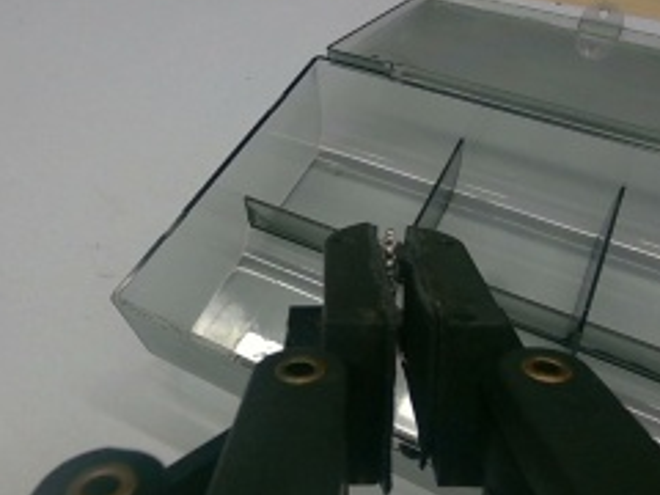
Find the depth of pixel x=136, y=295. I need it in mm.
176 mm
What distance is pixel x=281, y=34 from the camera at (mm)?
324 mm
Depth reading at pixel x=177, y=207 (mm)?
250 mm
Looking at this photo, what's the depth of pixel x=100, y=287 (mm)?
227 mm
